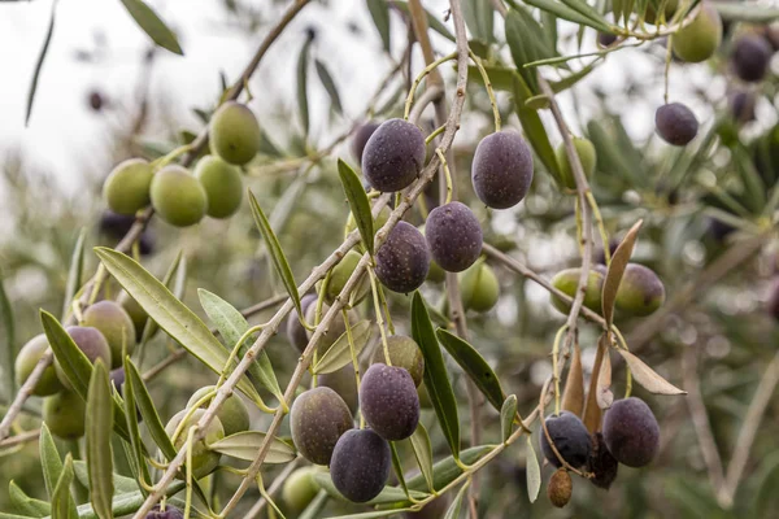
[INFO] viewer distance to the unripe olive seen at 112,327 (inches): 15.8
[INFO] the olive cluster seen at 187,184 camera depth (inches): 17.6
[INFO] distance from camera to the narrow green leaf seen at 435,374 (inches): 13.4
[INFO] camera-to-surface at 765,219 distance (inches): 22.3
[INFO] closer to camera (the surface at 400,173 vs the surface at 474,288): surface at 400,173
